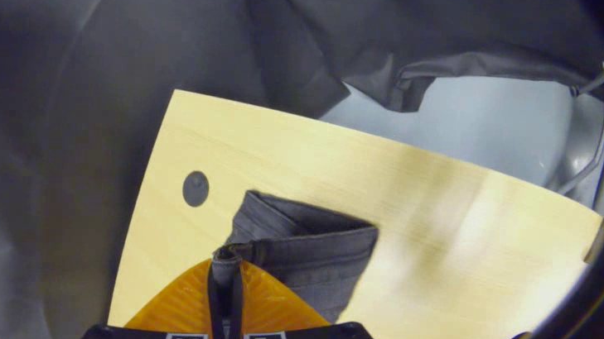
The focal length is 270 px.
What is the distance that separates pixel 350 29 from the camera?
66.7 cm

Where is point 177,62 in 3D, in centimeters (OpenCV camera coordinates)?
(-21.1, -21.9, 39.8)

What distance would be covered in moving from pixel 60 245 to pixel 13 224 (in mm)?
107

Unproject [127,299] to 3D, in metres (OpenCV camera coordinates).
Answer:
(-0.350, 0.344, 0.427)

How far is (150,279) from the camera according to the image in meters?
0.40

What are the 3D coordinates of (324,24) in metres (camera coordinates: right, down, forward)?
(0.092, -0.450, 0.646)

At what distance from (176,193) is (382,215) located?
0.31 m

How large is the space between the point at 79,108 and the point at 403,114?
0.97 metres

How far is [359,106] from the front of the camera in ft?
3.31

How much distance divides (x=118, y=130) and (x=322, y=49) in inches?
25.67

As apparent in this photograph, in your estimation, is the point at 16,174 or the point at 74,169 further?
the point at 74,169

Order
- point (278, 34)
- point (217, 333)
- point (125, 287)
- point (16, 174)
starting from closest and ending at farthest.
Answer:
point (217, 333) < point (16, 174) < point (125, 287) < point (278, 34)

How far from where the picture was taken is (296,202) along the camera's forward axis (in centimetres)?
28.5

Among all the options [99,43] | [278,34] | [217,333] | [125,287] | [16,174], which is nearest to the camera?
[217,333]

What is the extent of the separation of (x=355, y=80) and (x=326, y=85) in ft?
0.36

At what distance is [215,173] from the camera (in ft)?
1.15

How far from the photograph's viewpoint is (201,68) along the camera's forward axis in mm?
440

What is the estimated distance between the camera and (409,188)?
241 mm

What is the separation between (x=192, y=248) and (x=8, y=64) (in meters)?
0.42

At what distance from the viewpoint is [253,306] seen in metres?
0.09

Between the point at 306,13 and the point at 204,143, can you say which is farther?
the point at 306,13

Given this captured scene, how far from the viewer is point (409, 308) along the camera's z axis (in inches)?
8.64

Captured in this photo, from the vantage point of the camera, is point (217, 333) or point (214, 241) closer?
point (217, 333)
